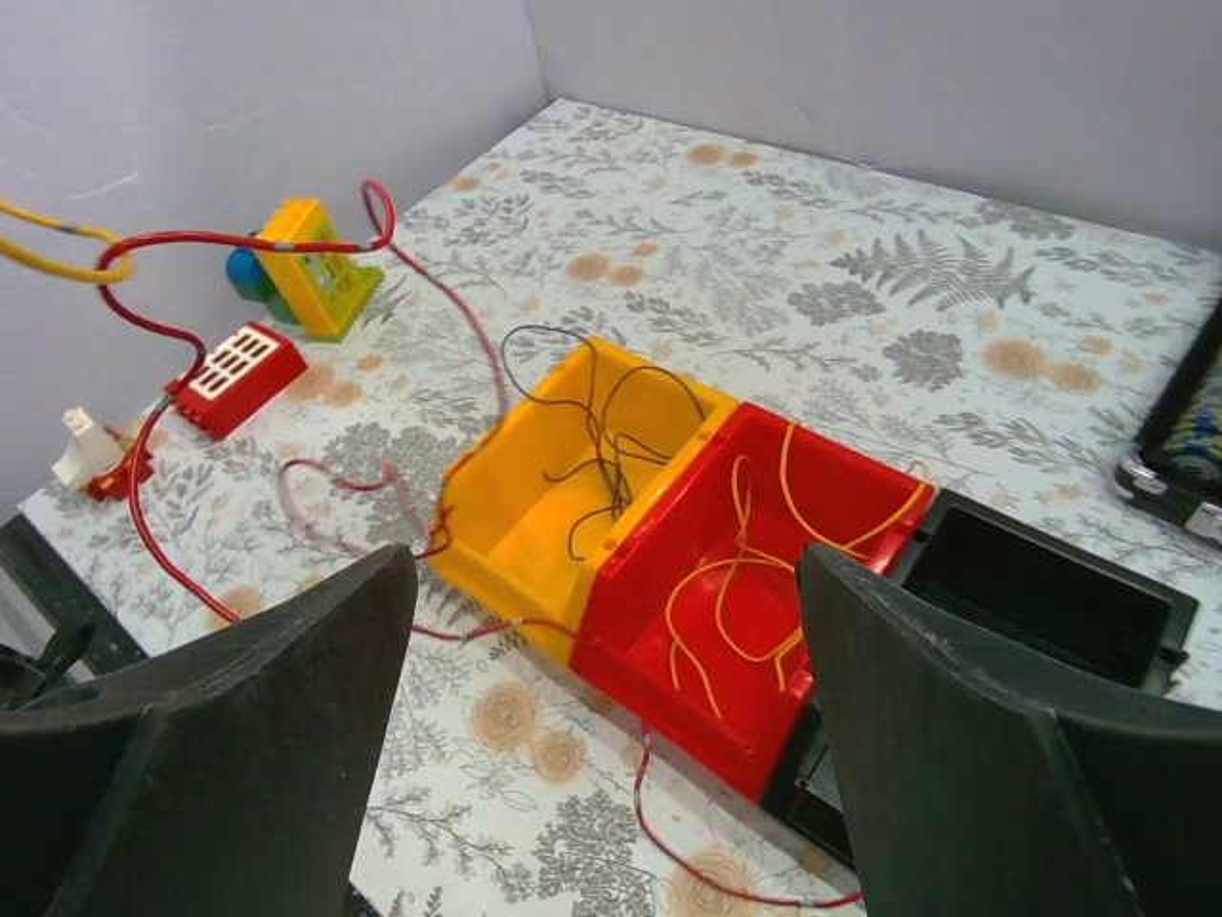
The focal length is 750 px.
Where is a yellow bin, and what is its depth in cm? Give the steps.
Position in the image: (487, 526)
Endpoints: (480, 602), (648, 365)
Span in the image = √((648 - 480)² + (602 - 365)²) = 291 px
True span ≈ 17.8 cm
Distance = focal length × true span / span in the image = 750 × 17.8 / 291 = 45.9 cm
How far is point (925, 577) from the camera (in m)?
0.409
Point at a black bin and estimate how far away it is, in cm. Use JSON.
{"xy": [1041, 574], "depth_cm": 37.0}
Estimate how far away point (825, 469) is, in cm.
42.1
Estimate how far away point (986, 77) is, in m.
0.592
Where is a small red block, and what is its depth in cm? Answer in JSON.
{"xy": [239, 373], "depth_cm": 61.9}
